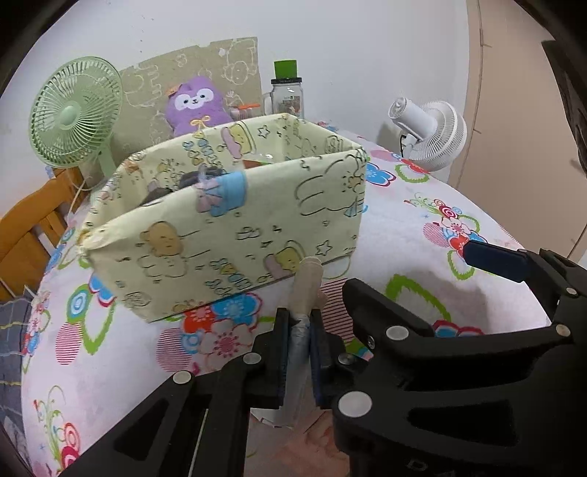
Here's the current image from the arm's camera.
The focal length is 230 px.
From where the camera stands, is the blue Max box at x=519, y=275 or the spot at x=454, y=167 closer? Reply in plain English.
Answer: No blue Max box in view, so I can't say.
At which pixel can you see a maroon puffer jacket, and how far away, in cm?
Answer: I can't tell, because I don't see any maroon puffer jacket.
Where in the image do you see the yellow fabric box, and how far from the camera (in cm)?
Answer: x=228, y=235, 12.6 centimetres
Can you tell how far the spot at x=422, y=129 is from the camera? Use cm. Reply in plain English.
Answer: From the viewpoint of this photo, the spot at x=422, y=129 is 57.3 centimetres away.
